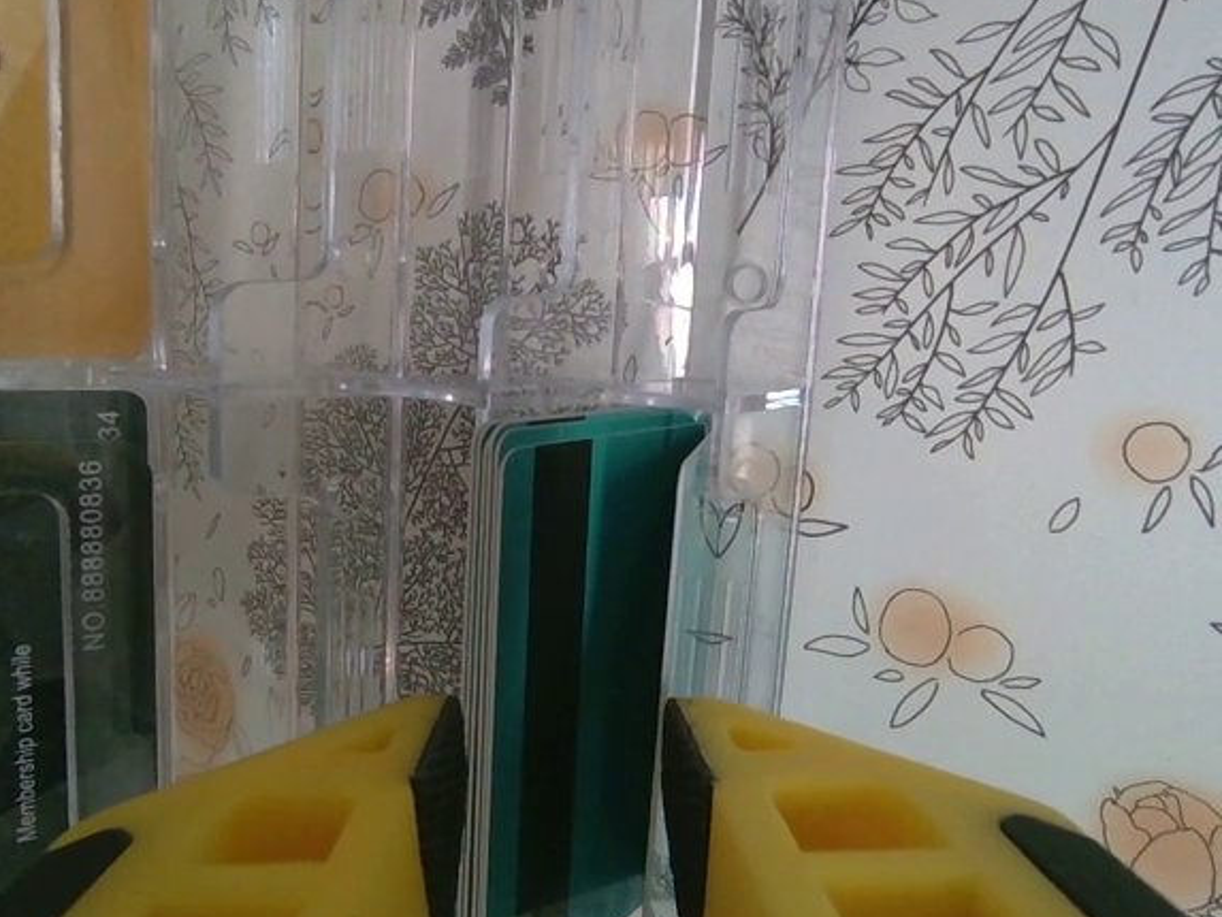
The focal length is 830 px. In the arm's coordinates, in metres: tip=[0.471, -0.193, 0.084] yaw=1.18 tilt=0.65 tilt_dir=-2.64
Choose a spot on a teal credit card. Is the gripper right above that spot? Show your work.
Teal credit card: at (585, 485)
Going straight down, the gripper lands at: (741, 605)
Offset right in the image ≈ -0.008 m
Offset up in the image ≈ 0.026 m
Image right, in the arm's axes = (cos(yaw), sin(yaw)) = (cos(1.18), sin(1.18)) = (0.381, 0.925)
Image up, in the arm's axes = (-sin(yaw), cos(yaw)) = (-0.925, 0.381)
Move = offset right × image right + offset up × image up = -0.008 × (0.381, 0.925) + 0.026 × (-0.925, 0.381) = (-0.027, 0.003) m
Target = tip + move = (0.471, -0.193) + (-0.027, 0.003) = (0.444, -0.190) m
Length of the move = √((-0.027)² + 0.003²) = 0.027 m
Lined up (within 0.02 m)? 0.027 ≥ 0.02, so no
